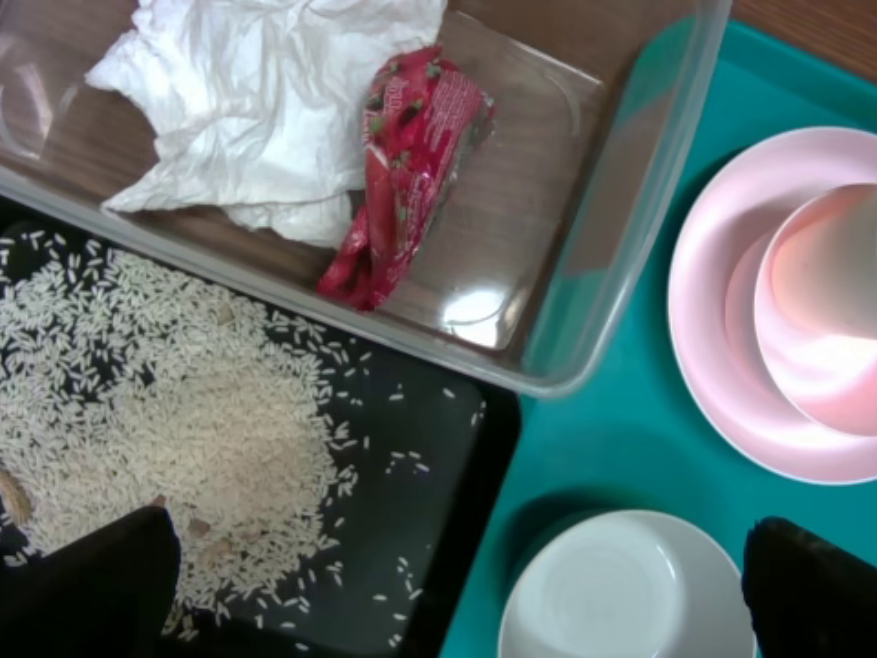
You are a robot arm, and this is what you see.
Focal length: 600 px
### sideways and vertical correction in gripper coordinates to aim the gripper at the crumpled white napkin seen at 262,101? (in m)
left: 0.089; up: 0.048

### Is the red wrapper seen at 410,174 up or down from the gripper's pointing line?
up

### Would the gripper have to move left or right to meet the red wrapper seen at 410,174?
left

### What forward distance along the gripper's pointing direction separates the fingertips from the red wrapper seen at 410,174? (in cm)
18.0

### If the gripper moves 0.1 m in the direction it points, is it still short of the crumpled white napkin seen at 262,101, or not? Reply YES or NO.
YES

